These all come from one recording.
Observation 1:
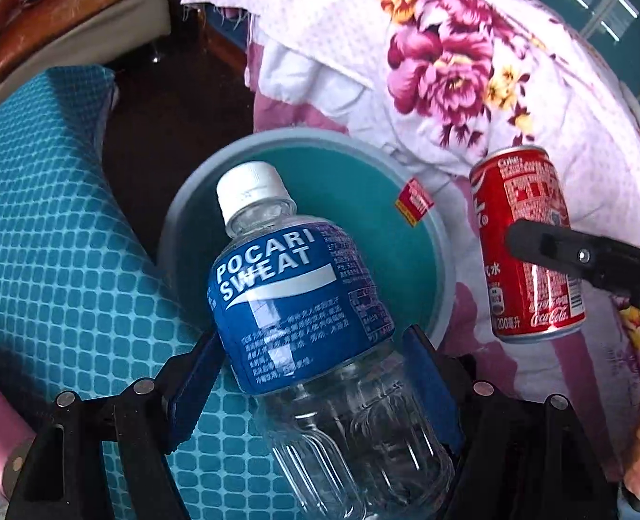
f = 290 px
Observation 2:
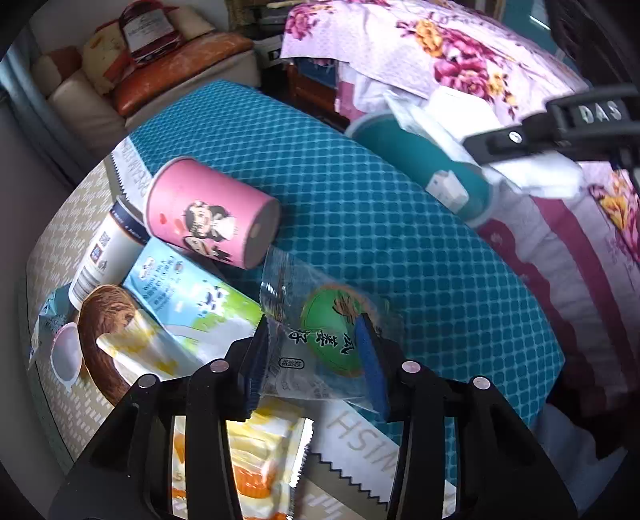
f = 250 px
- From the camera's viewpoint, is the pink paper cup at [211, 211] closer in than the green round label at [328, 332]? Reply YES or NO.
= NO.
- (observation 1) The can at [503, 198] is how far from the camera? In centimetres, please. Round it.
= 12
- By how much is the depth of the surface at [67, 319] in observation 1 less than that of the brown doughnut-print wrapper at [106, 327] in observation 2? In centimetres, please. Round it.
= 4
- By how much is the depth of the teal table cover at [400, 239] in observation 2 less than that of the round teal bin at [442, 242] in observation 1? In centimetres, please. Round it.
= 5
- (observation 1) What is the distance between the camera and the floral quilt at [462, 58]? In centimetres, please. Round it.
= 20
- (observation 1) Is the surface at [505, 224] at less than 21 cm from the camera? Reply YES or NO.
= YES.
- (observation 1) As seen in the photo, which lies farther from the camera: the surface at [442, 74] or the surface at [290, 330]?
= surface at [442, 74]
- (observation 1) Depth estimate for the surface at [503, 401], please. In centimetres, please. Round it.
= 6
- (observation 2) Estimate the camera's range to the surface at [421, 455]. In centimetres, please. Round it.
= 4
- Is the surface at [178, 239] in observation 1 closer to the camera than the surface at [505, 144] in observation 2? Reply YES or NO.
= NO.
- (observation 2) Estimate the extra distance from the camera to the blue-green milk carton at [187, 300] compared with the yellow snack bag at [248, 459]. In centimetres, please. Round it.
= 4
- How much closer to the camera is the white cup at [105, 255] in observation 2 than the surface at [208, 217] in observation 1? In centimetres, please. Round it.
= 9
